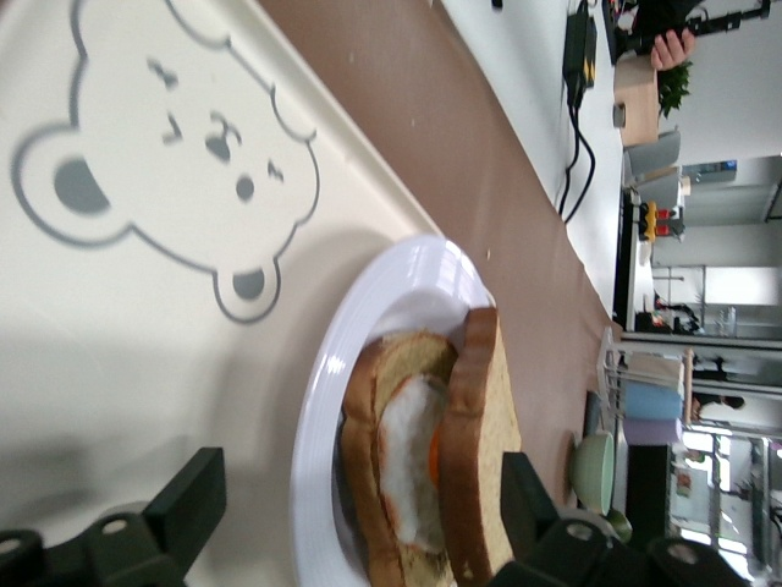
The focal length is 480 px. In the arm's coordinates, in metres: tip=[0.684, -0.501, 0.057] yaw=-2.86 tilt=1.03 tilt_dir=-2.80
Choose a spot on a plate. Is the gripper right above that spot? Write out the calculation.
Plate: at (422, 284)
Spot straight below the gripper: (300, 461)
Offset right in the image ≈ 0.098 m
Offset up in the image ≈ 0.066 m
Image right, in the arm's axes = (cos(yaw), sin(yaw)) = (cos(-2.86), sin(-2.86)) = (-0.961, -0.278)
Image up, in the arm's axes = (-sin(yaw), cos(yaw)) = (0.278, -0.961)
Move = offset right * image right + offset up * image up = 0.098 * (-0.961, -0.278) + 0.066 * (0.278, -0.961) = (-0.076, -0.091) m
New position = tip + move = (0.684, -0.501) + (-0.076, -0.091) = (0.608, -0.592) m
Length of the move = sqrt((-0.076)^2 + (-0.091)^2) = 0.119 m
Lined up (within 0.02 m)? 0.119 >= 0.02, so no
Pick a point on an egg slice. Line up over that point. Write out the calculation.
Egg slice: at (411, 418)
Spot straight below the gripper: (300, 461)
Offset right in the image ≈ 0.085 m
Offset up in the image ≈ -0.005 m (as if seen from straight overhead; perspective puts the point's pixel above the landing spot)
Image right, in the arm's axes = (cos(yaw), sin(yaw)) = (cos(-2.86), sin(-2.86)) = (-0.961, -0.278)
Image up, in the arm's axes = (-sin(yaw), cos(yaw)) = (0.278, -0.961)
Move = offset right * image right + offset up * image up = 0.085 * (-0.961, -0.278) + (-0.005) * (0.278, -0.961) = (-0.083, -0.019) m
New position = tip + move = (0.684, -0.501) + (-0.083, -0.019) = (0.601, -0.520) m
Length of the move = sqrt((-0.083)^2 + (-0.019)^2) = 0.085 m
Lined up to begin with (within 0.02 m)? 0.085 >= 0.02, so no
